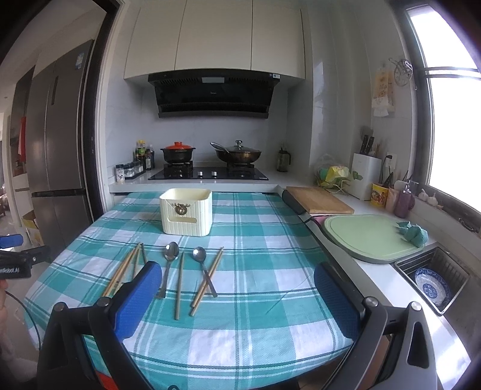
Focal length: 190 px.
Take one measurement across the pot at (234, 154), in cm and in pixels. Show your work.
Physical size ~ 30.1 cm
Edge pixels: (216, 151), (261, 152)
Size in the image = sqrt((261 - 216)**2 + (152 - 151)**2) = 45 px
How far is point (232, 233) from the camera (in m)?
0.618
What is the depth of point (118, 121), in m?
0.957
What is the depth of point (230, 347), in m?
0.243
